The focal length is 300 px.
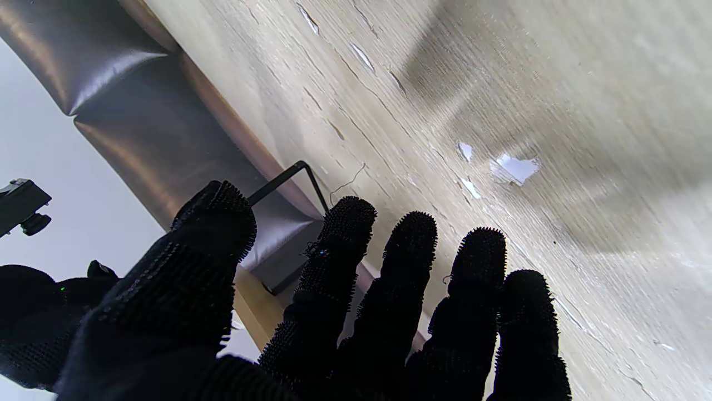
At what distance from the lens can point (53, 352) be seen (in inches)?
7.39

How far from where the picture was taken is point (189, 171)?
1.720ft

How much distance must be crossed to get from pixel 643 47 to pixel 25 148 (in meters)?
0.727

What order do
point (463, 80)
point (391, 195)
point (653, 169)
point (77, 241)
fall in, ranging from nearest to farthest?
point (653, 169)
point (463, 80)
point (391, 195)
point (77, 241)

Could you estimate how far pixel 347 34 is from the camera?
0.153m

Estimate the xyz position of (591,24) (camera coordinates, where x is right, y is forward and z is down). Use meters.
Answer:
(0.060, 0.074, -0.046)

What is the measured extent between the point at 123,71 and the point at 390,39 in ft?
1.938

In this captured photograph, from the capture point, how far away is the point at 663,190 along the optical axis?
86 millimetres

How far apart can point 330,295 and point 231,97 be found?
1.557ft

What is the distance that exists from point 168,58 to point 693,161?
2.199ft

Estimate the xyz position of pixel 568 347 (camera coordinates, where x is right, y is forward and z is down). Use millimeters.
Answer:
(135, 185, 82)

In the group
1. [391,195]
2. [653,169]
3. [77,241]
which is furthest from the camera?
[77,241]

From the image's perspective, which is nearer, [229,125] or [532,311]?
[532,311]

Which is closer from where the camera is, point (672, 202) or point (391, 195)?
point (672, 202)

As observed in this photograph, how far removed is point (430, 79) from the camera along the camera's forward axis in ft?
0.425

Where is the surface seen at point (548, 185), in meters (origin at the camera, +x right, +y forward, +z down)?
(0.077, 0.117, -0.011)

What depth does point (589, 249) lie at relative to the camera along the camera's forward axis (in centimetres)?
12.2

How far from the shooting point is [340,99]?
205 mm

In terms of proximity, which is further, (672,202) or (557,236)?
(557,236)

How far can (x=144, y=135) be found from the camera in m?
0.519

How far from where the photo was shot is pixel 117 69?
0.522 meters

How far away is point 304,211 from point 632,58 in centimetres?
49.5

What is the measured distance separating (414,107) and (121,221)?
0.539 metres
